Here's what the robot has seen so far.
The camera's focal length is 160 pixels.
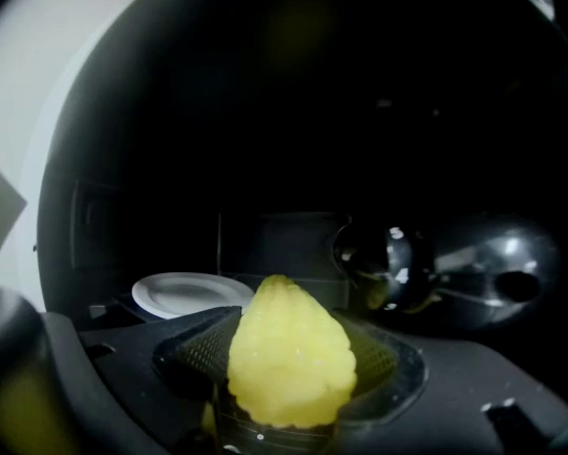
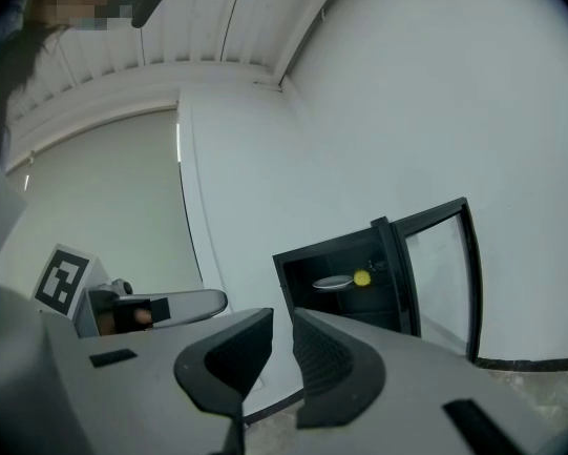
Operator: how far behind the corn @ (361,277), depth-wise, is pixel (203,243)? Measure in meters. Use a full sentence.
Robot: Relative to the corn @ (361,277), pixel (203,243) is further back by 0.384 metres.
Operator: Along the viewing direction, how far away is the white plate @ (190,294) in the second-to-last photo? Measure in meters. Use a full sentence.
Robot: The white plate @ (190,294) in the second-to-last photo has a depth from the camera of 0.155 metres.
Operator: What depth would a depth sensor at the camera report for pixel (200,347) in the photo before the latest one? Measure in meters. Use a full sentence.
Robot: The z-distance from the camera to pixel (200,347) in the photo before the latest one is 0.053 metres.
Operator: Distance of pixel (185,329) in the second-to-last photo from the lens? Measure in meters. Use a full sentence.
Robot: The camera is separated from pixel (185,329) in the second-to-last photo by 0.053 metres.
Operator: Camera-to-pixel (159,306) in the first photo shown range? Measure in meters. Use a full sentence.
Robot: The depth at pixel (159,306) in the first photo shown is 0.114 metres.
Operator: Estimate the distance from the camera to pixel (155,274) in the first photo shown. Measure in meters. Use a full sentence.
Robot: Relative to the camera, pixel (155,274) in the first photo shown sits at a depth of 0.188 metres.
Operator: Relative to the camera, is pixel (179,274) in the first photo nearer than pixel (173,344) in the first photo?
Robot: nope
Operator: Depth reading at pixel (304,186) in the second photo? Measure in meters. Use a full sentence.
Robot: The camera sees pixel (304,186) in the second photo at a depth of 1.150 metres.
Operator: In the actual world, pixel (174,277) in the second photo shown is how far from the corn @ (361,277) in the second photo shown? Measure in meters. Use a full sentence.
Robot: Going straight from pixel (174,277) in the second photo shown to the corn @ (361,277) in the second photo shown covers 1.035 metres.
